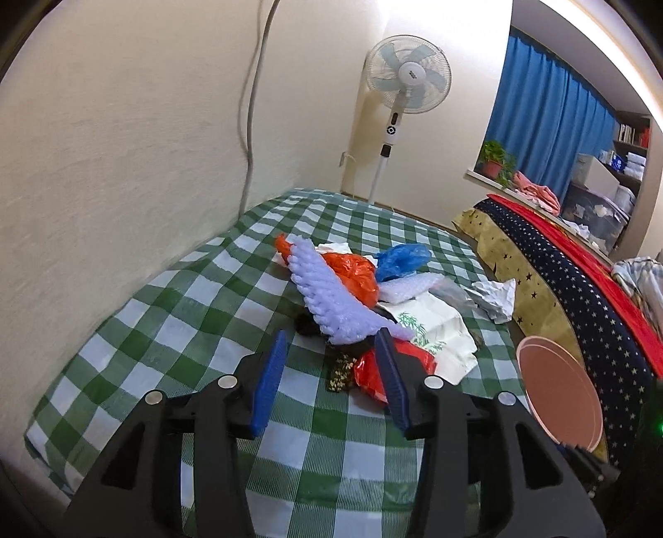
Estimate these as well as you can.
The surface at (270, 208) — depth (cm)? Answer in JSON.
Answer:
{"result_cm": 46.1}
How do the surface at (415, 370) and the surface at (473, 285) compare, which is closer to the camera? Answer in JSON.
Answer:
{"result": "surface at (415, 370)"}
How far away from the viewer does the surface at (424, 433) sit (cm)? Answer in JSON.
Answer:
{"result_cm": 6.3}
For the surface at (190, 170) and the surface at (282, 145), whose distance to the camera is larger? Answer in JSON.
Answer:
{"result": "surface at (282, 145)"}
